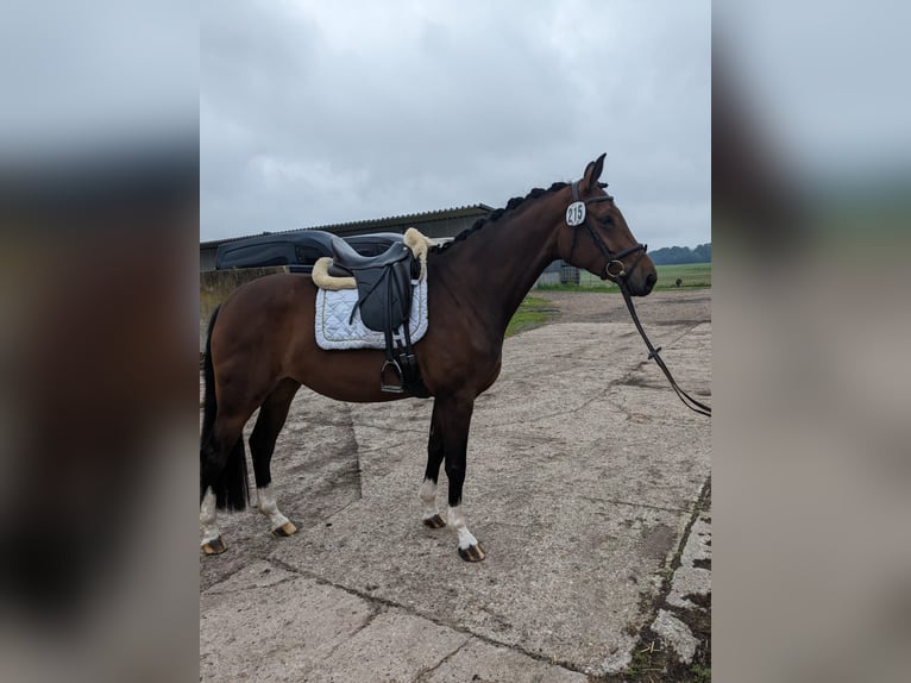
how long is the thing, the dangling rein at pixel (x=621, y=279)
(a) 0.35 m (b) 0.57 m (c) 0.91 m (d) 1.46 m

(d)

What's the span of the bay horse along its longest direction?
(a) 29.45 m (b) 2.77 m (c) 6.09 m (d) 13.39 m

(b)

